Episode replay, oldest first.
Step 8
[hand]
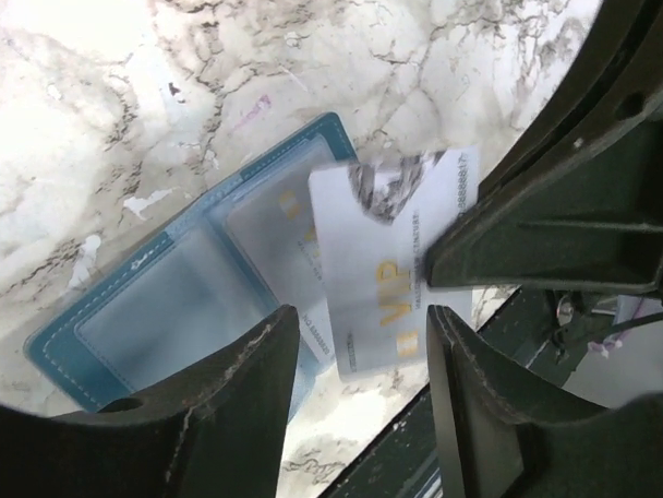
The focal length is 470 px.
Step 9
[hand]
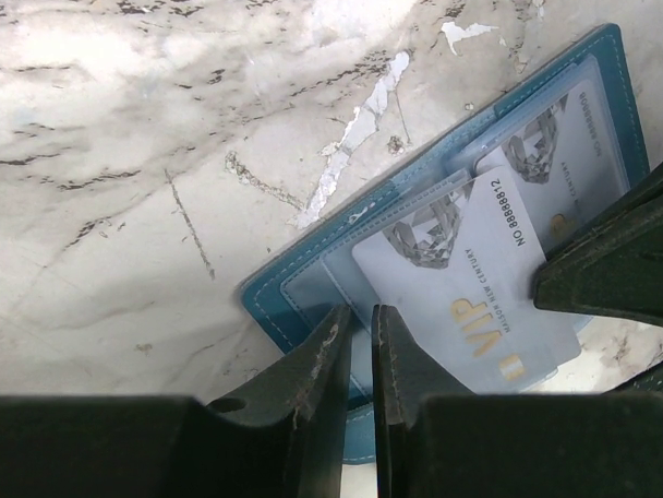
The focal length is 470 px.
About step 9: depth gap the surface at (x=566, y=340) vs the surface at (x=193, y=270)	1.3 in.
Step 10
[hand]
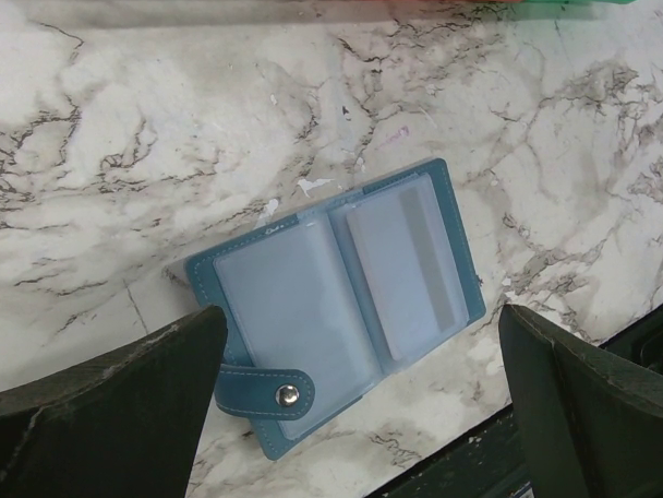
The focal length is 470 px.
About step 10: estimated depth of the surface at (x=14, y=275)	7.6 in.
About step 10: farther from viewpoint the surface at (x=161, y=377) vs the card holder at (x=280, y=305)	The card holder at (x=280, y=305).
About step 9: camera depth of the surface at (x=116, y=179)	4.9 in.
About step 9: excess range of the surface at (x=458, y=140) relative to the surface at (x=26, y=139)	1.3 in.
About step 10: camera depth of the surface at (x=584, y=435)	3.3 in.
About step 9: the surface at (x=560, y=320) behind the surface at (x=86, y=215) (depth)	1.6 in.
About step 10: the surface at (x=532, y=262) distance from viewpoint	12.6 in.
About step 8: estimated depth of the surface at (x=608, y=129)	5.1 in.
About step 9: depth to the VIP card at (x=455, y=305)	6.1 in.
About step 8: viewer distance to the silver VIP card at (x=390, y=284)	6.4 in.
